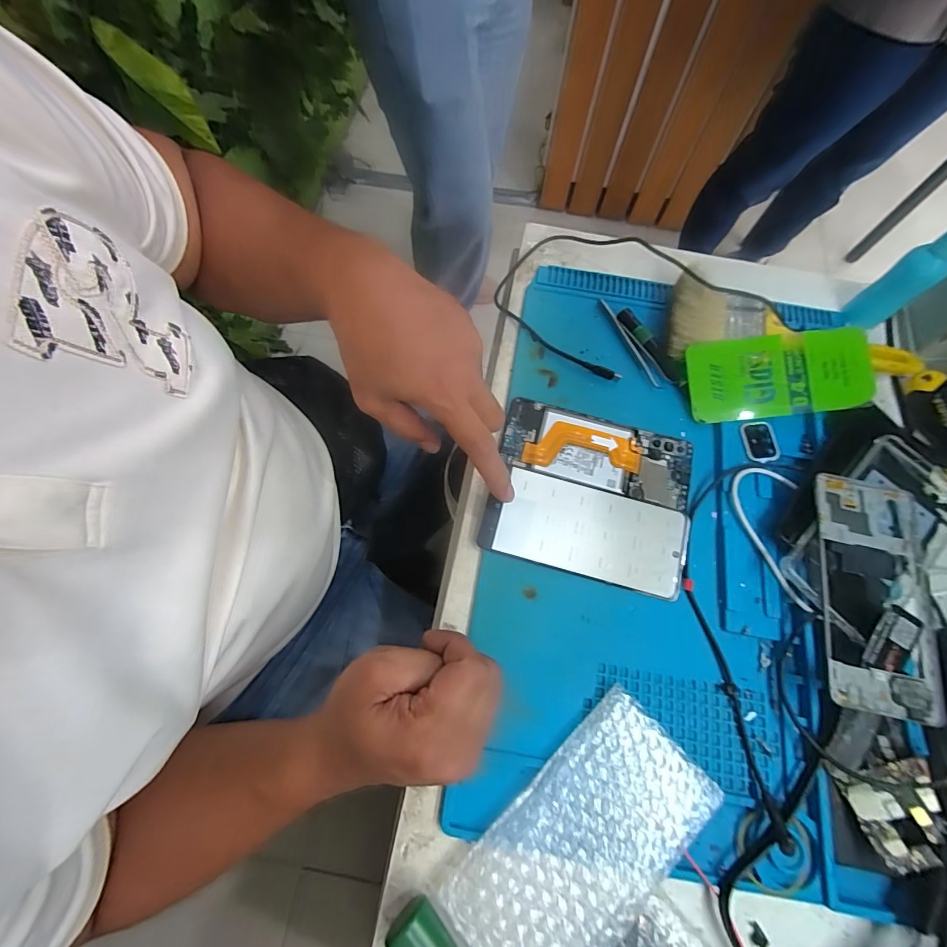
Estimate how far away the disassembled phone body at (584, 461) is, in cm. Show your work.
Edges: (504, 431), (690, 477)
Actual size across the line of sight ≈ 16.2 cm
Size in the image = √((690 − 504)² + (477 − 431)²) = 192 px
Focal length ≈ 430 px
Distance from the camera = focal length × actual size ÷ size in the image = 430 × 16.2 ÷ 192 = 36.3 cm
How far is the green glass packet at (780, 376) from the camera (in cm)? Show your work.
Edges: (687, 384), (871, 363)
Actual size across the line of sight ≈ 16.2 cm
Size in the image = √((871 − 687)² + (384 − 363)²) = 185 px
Distance from the camera = focal length × actual size ÷ size in the image = 430 × 16.2 ÷ 185 = 37.7 cm
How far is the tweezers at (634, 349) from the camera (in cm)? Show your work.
Edges: (600, 300), (663, 386)
Actual size across the line of sight ≈ 9.9 cm
Size in the image = √((663 − 600)² + (386 − 300)²) = 107 px
Distance from the camera = focal length × actual size ÷ size in the image = 430 × 9.9 ÷ 107 = 39.8 cm
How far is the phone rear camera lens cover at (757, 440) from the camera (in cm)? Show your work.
Edges: (754, 421), (765, 463)
Actual size across the line of sight ≈ 3.7 cm
Size in the image = √((765 − 754)² + (463 − 421)²) = 43 px
Distance from the camera = focal length × actual size ÷ size in the image = 430 × 3.7 ÷ 43 = 37.0 cm
